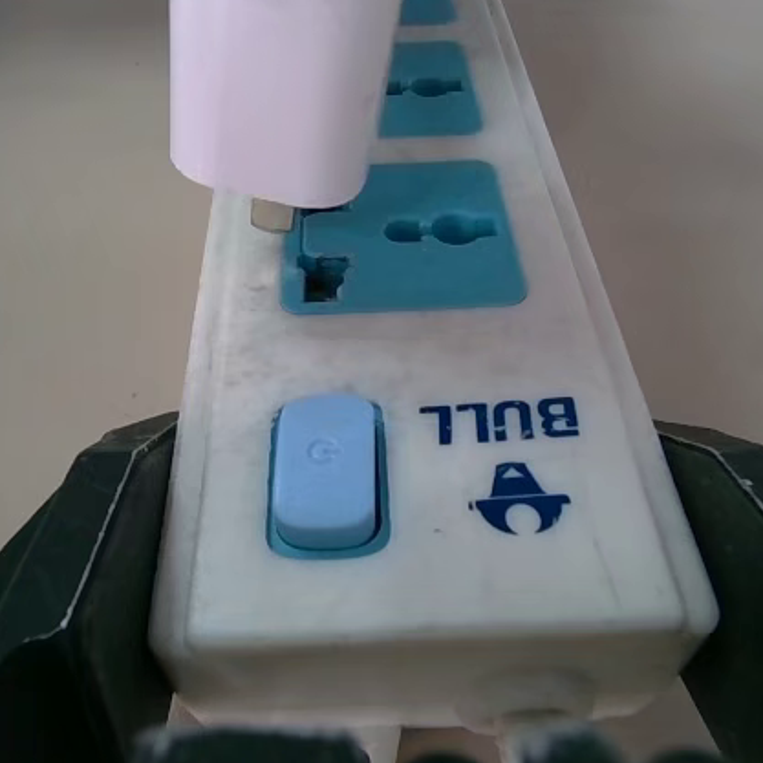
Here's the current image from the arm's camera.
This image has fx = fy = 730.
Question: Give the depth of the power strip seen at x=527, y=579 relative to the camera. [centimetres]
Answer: 6.8 cm.

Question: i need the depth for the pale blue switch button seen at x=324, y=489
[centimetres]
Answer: 7.2 cm.

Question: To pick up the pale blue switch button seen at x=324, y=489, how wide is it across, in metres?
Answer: 0.010 m.

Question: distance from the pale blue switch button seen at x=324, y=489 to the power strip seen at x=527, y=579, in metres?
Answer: 0.021 m.

